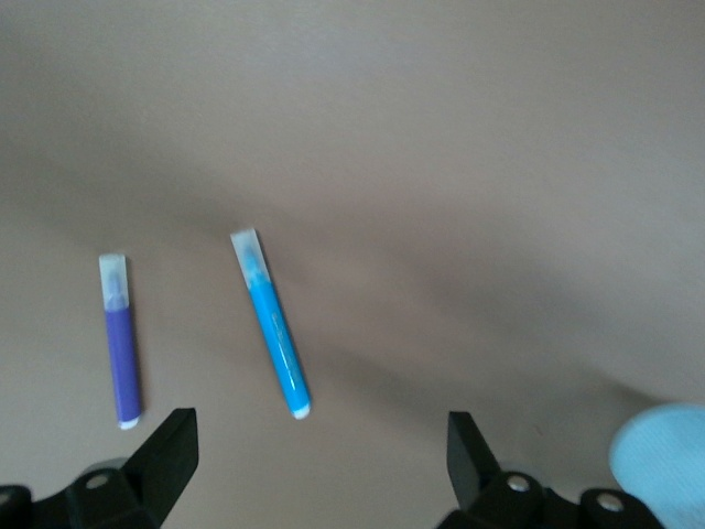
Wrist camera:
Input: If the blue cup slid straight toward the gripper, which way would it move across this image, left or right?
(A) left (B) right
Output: (A)
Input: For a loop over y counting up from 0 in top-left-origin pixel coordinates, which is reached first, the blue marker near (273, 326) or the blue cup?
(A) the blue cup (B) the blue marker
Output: (B)
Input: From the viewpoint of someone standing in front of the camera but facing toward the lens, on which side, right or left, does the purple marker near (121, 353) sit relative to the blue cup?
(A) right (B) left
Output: (A)
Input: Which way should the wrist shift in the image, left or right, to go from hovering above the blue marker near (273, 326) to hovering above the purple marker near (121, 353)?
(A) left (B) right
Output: (A)
